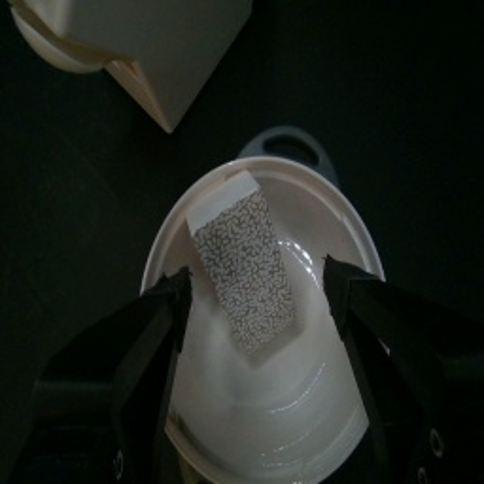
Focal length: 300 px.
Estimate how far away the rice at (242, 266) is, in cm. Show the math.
Real size ~ 3.4 cm
Edge pixels: (212, 279), (278, 251)
Apparent size = sqrt((278 - 212)**2 + (279 - 251)**2) = 72 px
Distance from the camera = focal length * real size / apparent size = 300 * 3.4 / 72 = 14.2 cm
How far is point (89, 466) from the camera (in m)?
0.065
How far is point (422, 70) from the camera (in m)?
0.202
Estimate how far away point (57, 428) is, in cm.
7.0
